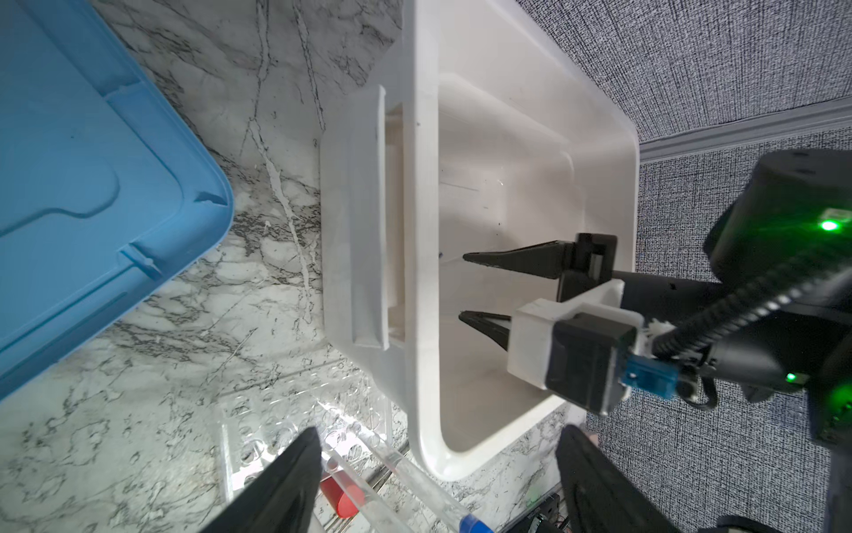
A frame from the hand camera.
Checking alignment with the white bin @ (530, 184): does the arm go left or right?
right
Checking alignment with the blue lid @ (116, 196): does the arm go left or right?
left
What forward distance along the gripper's pointing direction separates the fingertips from the blue lid @ (116, 196)?
approximately 4.7in
Along the gripper's forward direction, how far do the fingertips have left to the white bin @ (530, 184)?
approximately 14.1in
